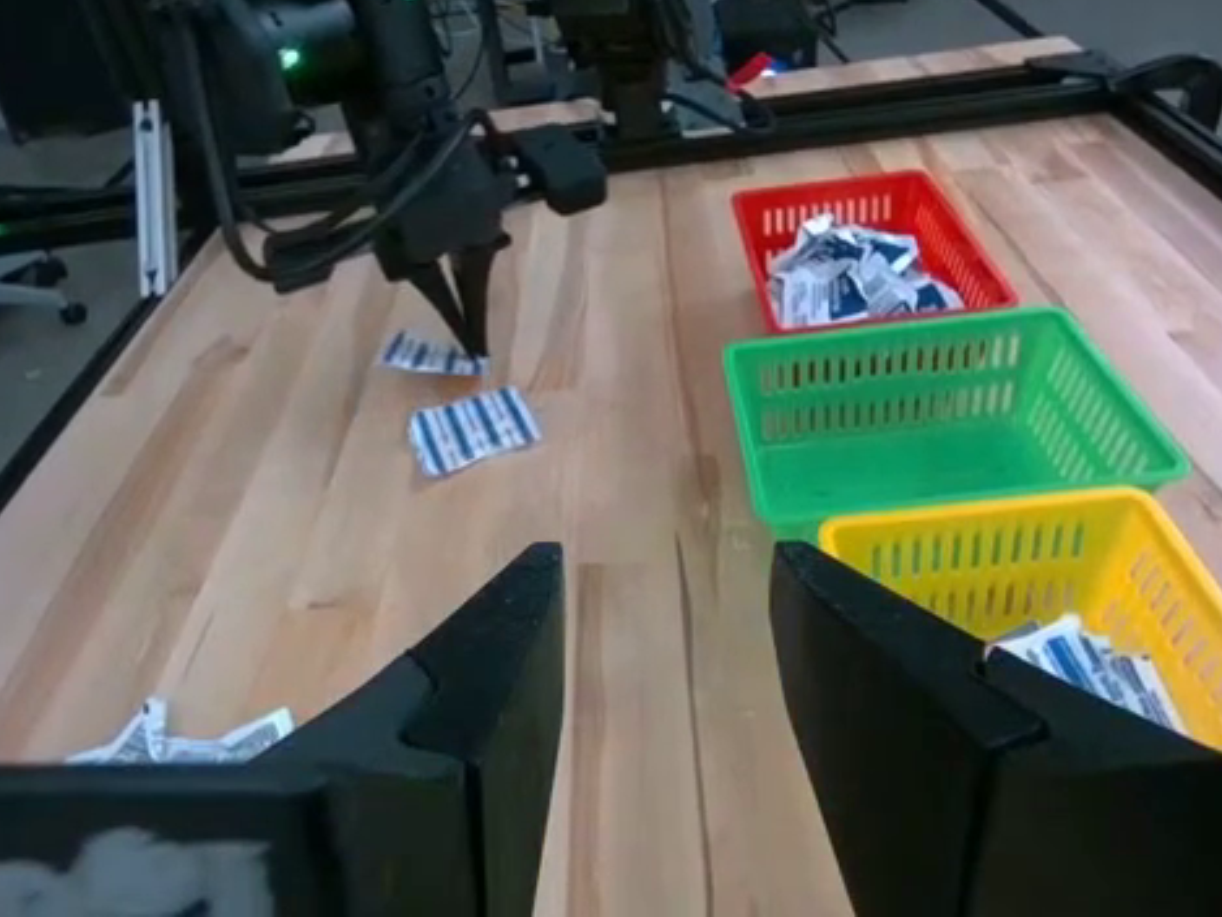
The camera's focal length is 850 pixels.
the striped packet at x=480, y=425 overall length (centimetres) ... 6.3
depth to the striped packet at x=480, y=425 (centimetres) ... 45.4
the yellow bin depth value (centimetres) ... 30.1
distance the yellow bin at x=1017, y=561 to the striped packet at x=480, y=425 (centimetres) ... 26.8
